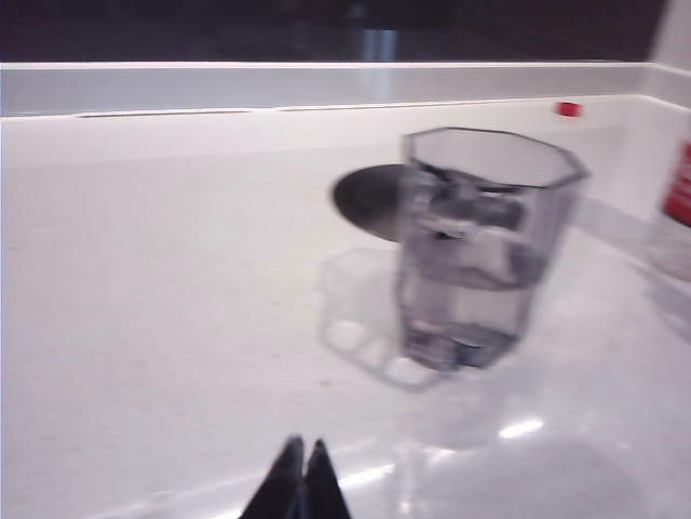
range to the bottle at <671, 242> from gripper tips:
39.2 cm
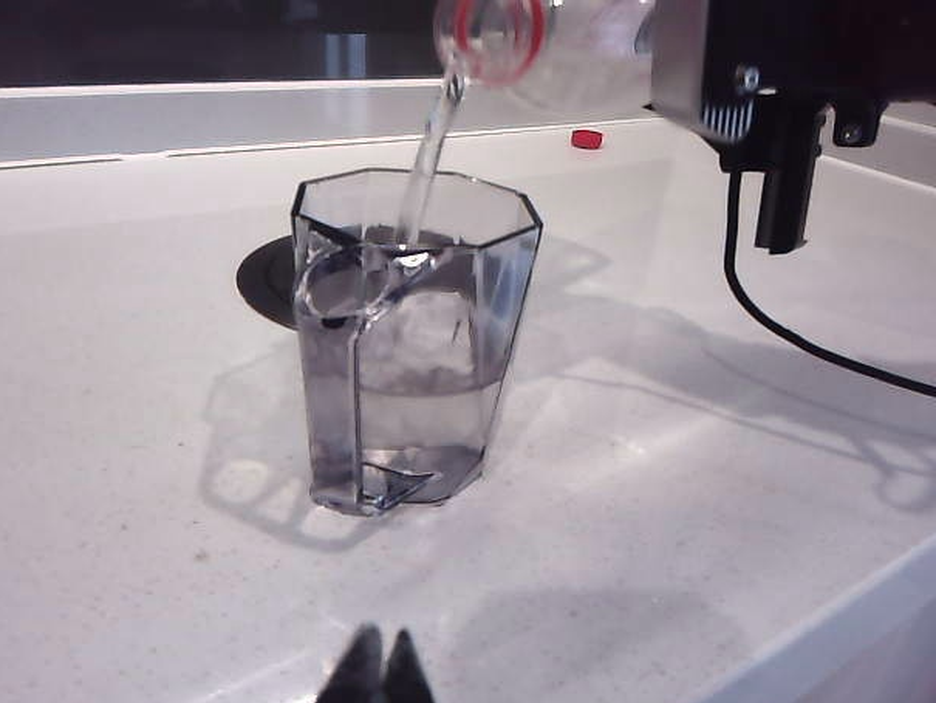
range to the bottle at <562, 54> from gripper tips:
19.9 cm
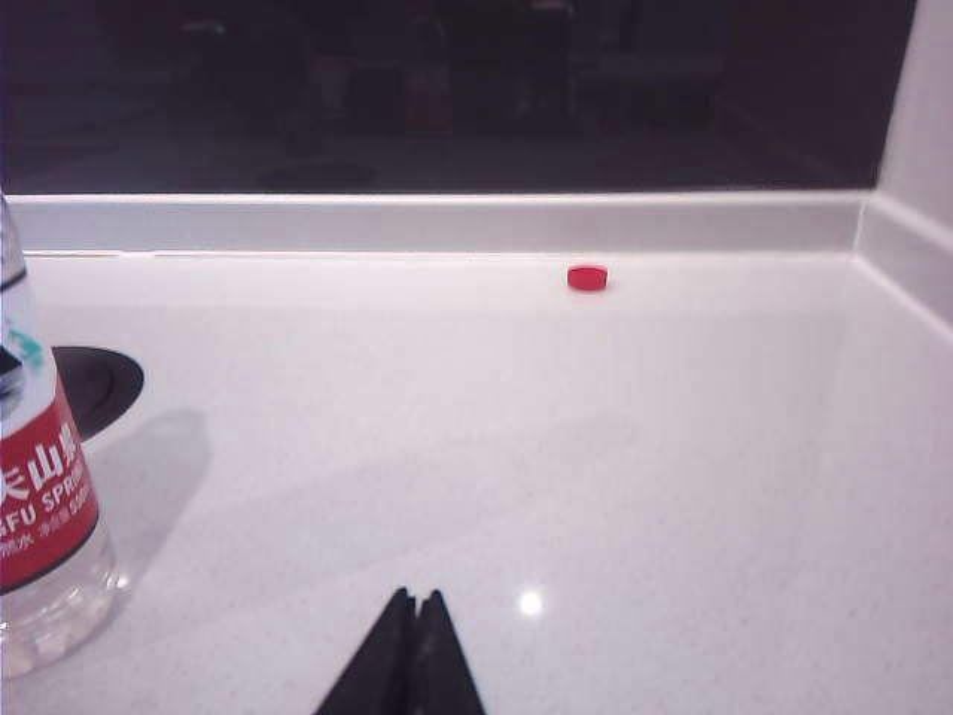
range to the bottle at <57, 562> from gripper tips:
18.2 cm
